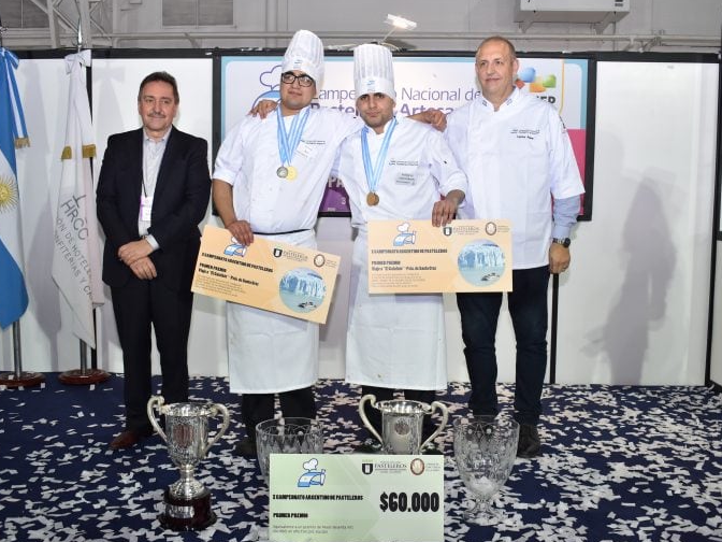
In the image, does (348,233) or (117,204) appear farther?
(348,233)

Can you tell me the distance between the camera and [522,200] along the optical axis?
2.84 meters

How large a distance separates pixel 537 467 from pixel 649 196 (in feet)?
6.54

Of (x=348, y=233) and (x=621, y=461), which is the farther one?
(x=348, y=233)

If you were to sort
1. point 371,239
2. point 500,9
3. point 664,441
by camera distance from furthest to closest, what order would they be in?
1. point 500,9
2. point 664,441
3. point 371,239

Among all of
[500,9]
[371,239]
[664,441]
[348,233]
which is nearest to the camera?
[371,239]

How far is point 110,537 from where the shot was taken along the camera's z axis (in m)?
2.16

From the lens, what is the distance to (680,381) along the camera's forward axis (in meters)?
4.16

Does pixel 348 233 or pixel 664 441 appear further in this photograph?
pixel 348 233

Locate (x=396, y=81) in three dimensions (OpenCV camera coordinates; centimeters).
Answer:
(20, -103, 401)

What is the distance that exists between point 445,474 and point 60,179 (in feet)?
8.86

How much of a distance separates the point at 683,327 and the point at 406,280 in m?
2.27

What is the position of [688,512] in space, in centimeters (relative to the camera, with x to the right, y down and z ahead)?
(106, 78, 236)

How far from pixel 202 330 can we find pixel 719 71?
3.24 metres

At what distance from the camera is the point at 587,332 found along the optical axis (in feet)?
13.7

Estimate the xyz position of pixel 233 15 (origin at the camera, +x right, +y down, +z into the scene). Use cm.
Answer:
(-141, -282, 820)

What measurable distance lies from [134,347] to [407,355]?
112cm

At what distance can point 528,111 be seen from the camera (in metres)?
2.85

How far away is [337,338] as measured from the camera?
4.17m

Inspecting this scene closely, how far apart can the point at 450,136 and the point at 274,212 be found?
781 millimetres

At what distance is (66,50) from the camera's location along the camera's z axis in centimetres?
418

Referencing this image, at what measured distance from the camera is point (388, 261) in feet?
8.57

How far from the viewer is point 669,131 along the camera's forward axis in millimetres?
4071
